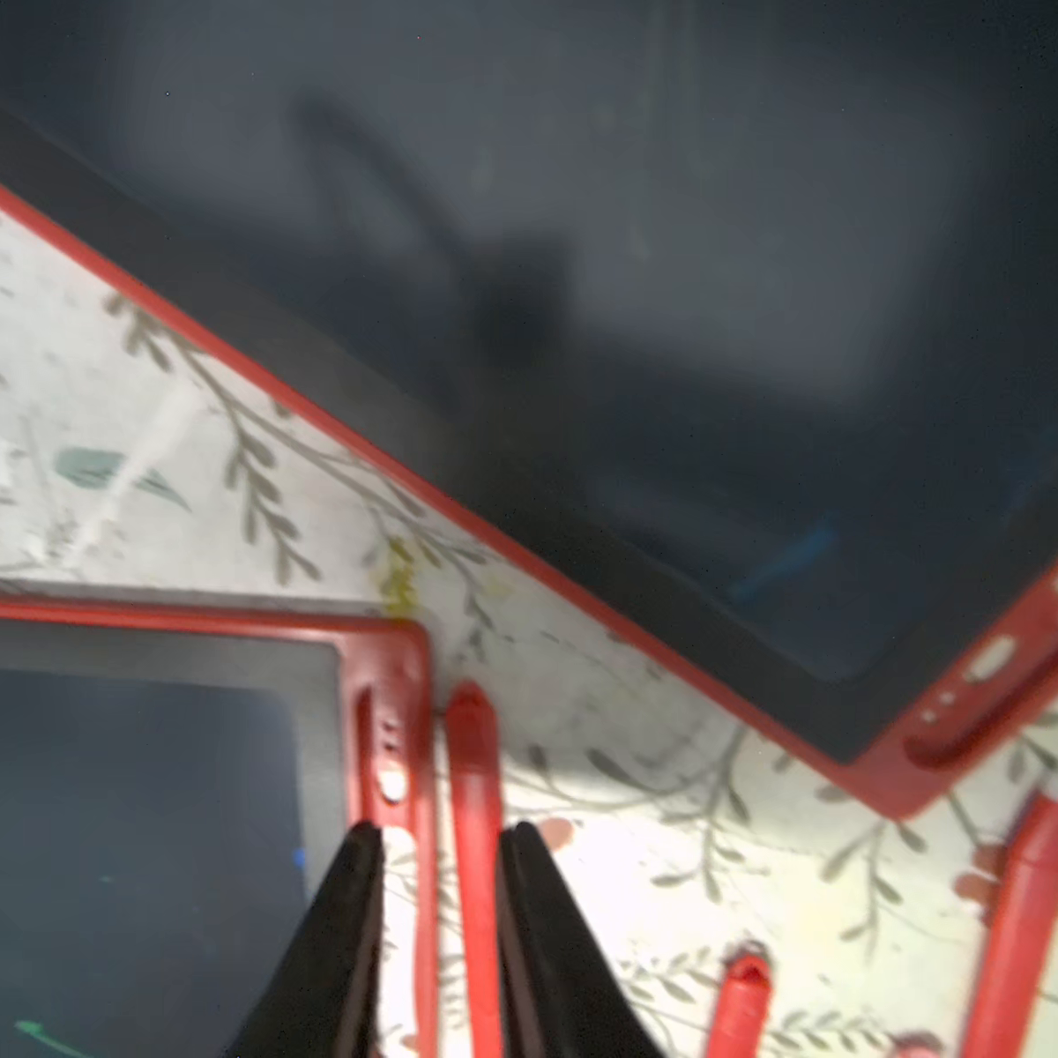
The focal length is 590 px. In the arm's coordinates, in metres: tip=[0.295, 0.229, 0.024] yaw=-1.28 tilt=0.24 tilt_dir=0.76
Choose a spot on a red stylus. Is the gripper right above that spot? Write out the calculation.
Red stylus: at (472, 760)
Going straight down, the gripper lands at: (460, 800)
Error right in the picture ≈ 0.002 m
Error up in the picture ≈ 0.008 m
Picture right, in the arm's axes = (cos(yaw), sin(yaw)) = (cos(-1.28), sin(-1.28)) = (0.287, -0.958)
Picture up, in the arm's axes = (-sin(yaw), cos(yaw)) = (0.958, 0.287)
Move = error right * picture right + error up * picture up = 0.002 * (0.287, -0.958) + 0.008 * (0.958, 0.287) = (0.008, 0.000) m
Goal = tip + move = (0.295, 0.229) + (0.008, 0.000) = (0.303, 0.229) m
Distance to move = sqrt(0.008^2 + 0.000^2) = 0.008 m
Lined up (within 0.02 m)? 0.008 < 0.02, so yes
